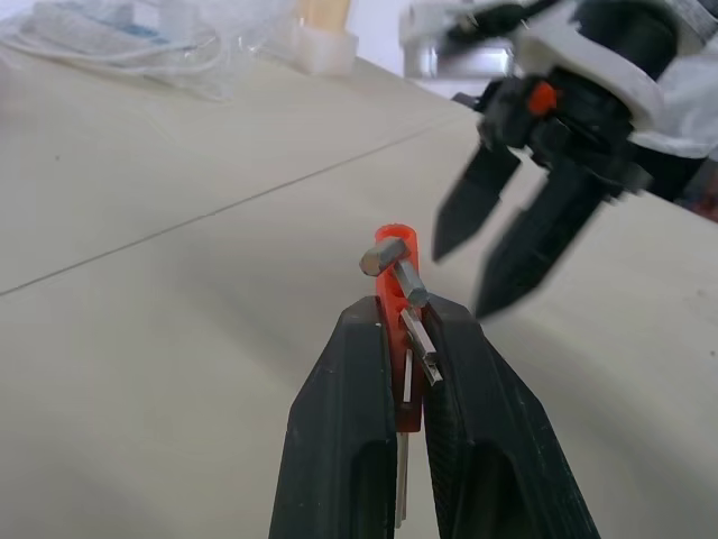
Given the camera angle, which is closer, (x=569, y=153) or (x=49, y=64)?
(x=569, y=153)

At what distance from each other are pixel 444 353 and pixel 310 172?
1.127ft

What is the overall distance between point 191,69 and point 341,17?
0.890ft

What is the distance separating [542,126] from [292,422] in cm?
15.4

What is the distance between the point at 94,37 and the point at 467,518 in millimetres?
561

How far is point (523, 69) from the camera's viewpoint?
0.565 feet

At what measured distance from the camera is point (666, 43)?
0.160 m

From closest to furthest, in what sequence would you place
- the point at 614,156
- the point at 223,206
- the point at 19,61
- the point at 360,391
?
the point at 360,391
the point at 614,156
the point at 223,206
the point at 19,61

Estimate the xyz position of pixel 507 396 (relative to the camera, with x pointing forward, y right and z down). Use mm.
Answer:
(64, 21, 18)

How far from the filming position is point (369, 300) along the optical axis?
9.1 centimetres

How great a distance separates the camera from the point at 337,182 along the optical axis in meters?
0.389

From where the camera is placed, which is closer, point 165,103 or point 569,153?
point 569,153

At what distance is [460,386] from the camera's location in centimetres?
6.5

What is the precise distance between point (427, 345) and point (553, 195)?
0.111m

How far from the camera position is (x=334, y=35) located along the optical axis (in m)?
0.636

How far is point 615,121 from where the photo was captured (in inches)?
6.35

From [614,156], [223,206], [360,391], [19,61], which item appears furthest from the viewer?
[19,61]

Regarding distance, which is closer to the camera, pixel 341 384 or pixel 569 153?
pixel 341 384

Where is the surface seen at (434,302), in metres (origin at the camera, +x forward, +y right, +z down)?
(0.085, 0.014, 0.006)

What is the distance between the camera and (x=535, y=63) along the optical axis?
168 mm

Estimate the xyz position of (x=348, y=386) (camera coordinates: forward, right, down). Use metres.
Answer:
(0.065, -0.002, 0.017)

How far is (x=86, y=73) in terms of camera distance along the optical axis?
0.436 metres

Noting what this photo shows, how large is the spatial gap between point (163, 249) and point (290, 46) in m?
0.480
